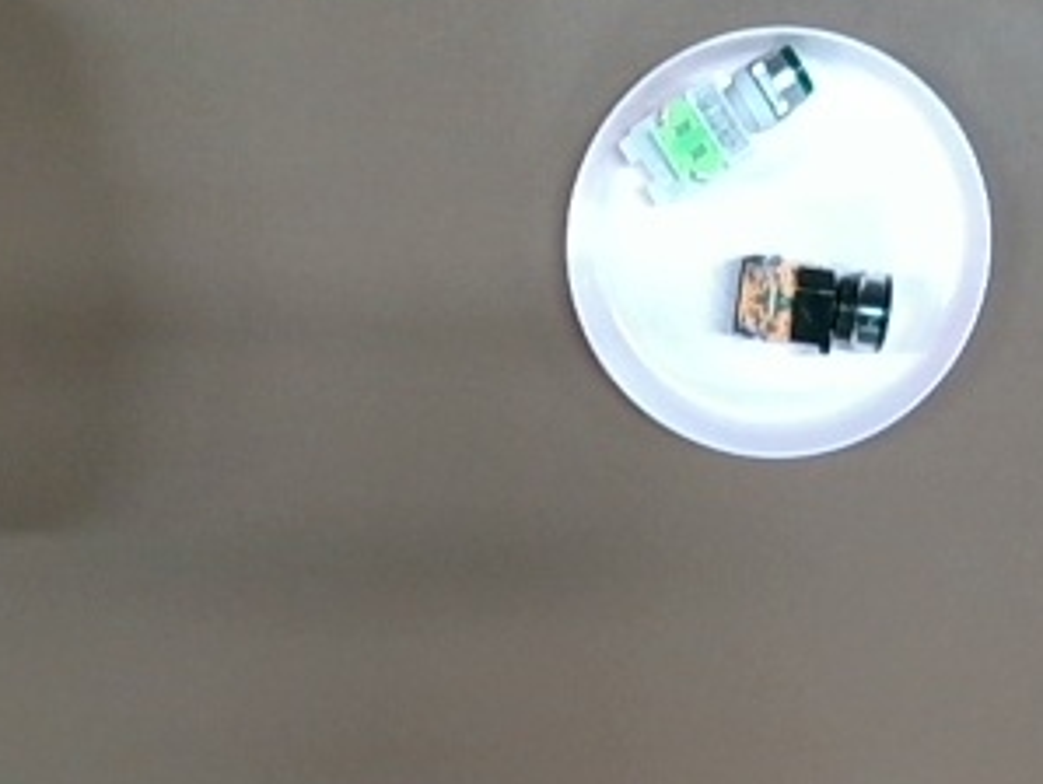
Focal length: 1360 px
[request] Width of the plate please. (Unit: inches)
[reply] 7.2 inches
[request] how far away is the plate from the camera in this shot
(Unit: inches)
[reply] 23.3 inches
